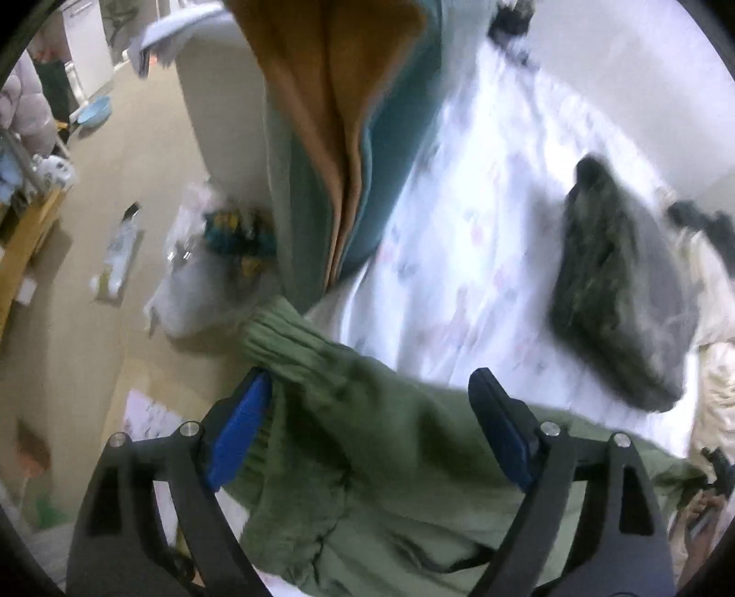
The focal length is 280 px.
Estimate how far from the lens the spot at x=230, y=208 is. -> I'd say 52.2 cm.
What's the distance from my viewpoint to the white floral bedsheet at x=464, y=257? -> 22.1 cm from the camera.
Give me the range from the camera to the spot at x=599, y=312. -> Looks like 18.5 cm.
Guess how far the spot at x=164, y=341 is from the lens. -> It's about 55.8 cm away.
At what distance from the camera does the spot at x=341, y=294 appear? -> The camera is 19.7 cm from the spot at x=341, y=294.
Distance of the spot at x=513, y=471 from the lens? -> 6.3 cm or so.
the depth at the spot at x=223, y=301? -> It's 55.2 cm away.
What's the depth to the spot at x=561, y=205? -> It's 30.0 cm away.
